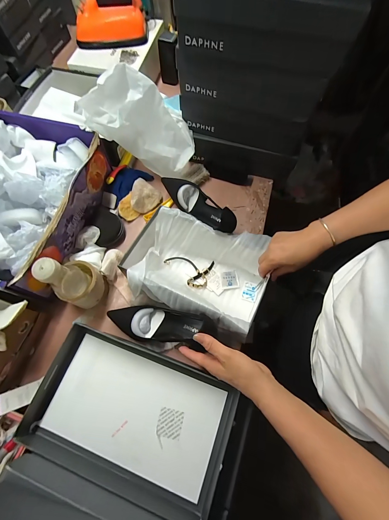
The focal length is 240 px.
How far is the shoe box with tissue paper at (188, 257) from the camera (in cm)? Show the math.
Opposite edges: (128, 252), (260, 303)
Physical size ≈ 31.9 cm
Size in pixels = sqrt((260 - 128)^2 + (303 - 252)^2) = 142 px
Distance = focal length * physical size / size in pixels = 240 * 31.9 / 142 = 53.9 cm
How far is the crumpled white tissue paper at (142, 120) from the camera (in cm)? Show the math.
Opposite edges: (82, 97), (187, 169)
Physical size ≈ 31.0 cm
Size in pixels = sqrt((187 - 82)^2 + (169 - 97)^2) = 127 px
Distance = focal length * physical size / size in pixels = 240 * 31.0 / 127 = 58.6 cm
